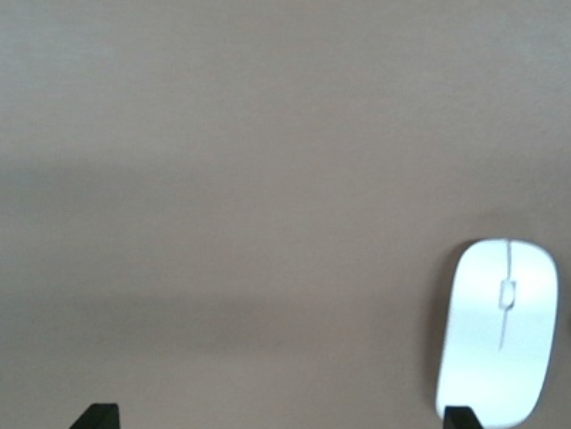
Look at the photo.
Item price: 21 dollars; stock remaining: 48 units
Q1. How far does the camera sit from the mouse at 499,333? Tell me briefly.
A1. The camera is separated from the mouse at 499,333 by 0.28 m.

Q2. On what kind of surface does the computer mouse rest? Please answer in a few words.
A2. On a plain brownish-grey surface

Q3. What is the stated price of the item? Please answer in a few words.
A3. 21 dollars

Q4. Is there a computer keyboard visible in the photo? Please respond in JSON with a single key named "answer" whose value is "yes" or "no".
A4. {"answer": "no"}

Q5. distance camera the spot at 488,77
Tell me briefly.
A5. The camera sees the spot at 488,77 at a depth of 0.29 m.

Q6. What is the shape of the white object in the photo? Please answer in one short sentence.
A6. It is an elongated oval with rounded ends.

